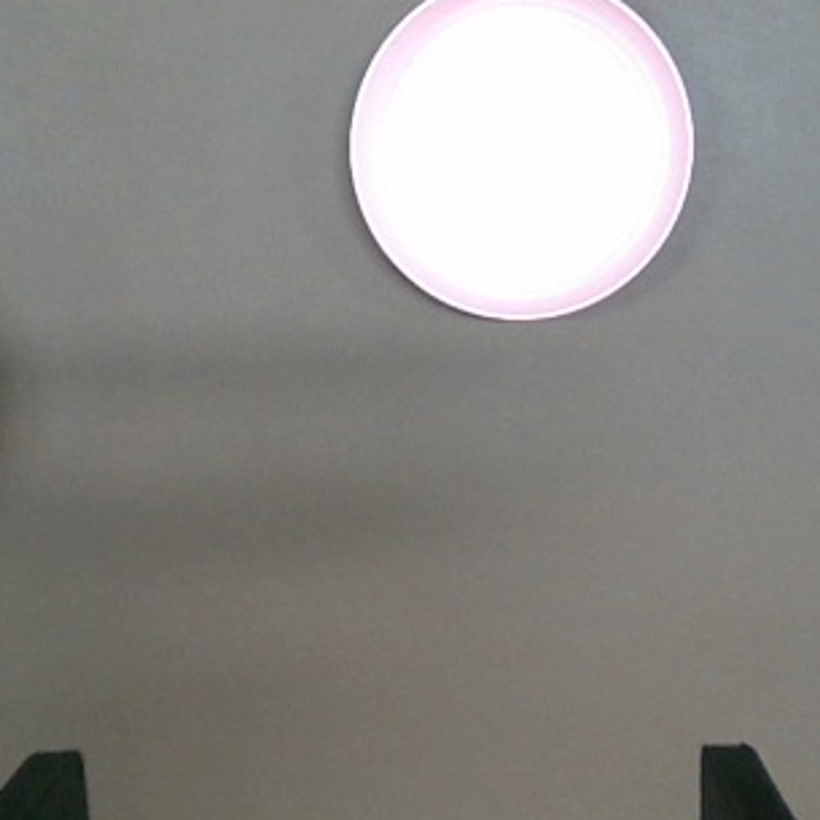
To fit around the pink plate, the fingers should spread 197 mm.
The depth at the pink plate is 607 mm.
